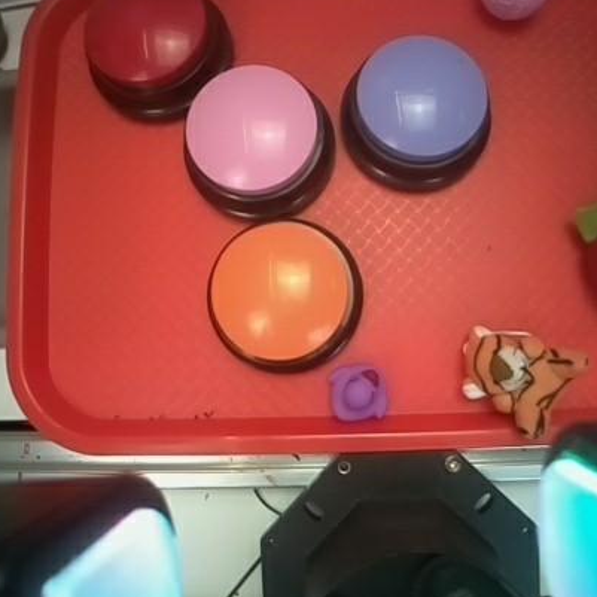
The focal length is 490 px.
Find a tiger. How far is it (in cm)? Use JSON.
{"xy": [512, 371], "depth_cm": 24.9}
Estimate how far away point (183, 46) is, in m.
0.267
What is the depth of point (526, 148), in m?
0.293
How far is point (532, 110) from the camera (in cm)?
29.5
